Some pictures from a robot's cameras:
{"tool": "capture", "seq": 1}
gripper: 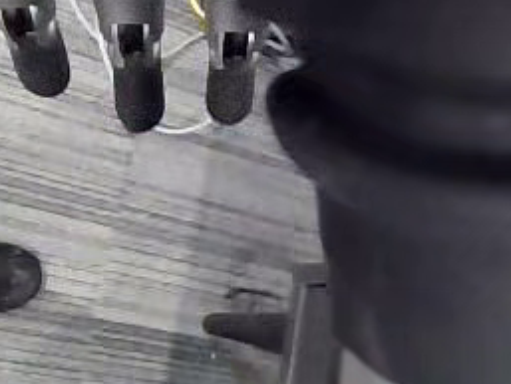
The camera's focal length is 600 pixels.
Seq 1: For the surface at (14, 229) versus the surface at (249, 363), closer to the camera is the surface at (14, 229).
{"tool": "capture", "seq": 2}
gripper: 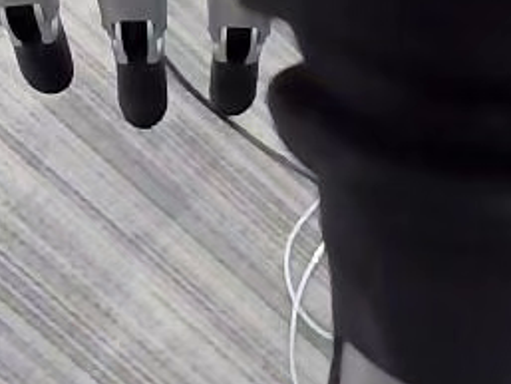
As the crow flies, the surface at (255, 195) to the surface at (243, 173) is 0.03 m.
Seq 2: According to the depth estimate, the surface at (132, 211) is 0.61 m from the camera.
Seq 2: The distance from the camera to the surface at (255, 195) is 0.66 m.
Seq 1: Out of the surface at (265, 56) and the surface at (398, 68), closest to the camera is the surface at (398, 68).
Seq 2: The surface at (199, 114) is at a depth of 0.66 m.
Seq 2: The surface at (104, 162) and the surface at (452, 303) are 0.57 m apart.
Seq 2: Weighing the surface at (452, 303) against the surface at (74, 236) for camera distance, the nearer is the surface at (452, 303).
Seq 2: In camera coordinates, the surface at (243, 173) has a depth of 0.66 m.
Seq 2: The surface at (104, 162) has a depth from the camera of 0.61 m.
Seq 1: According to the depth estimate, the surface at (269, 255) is 0.70 m from the camera.
